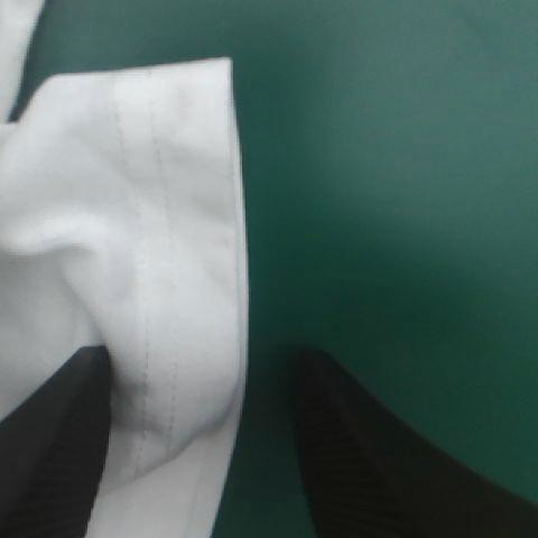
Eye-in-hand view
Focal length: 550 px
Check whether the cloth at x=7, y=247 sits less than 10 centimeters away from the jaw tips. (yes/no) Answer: yes
